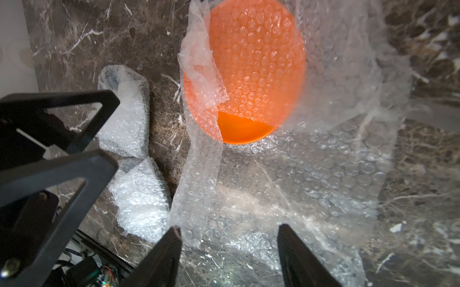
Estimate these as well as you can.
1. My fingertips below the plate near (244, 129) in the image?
Yes.
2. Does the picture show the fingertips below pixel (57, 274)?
No.
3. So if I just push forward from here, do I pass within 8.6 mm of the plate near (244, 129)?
No
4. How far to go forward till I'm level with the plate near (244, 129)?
Still 4.8 in.
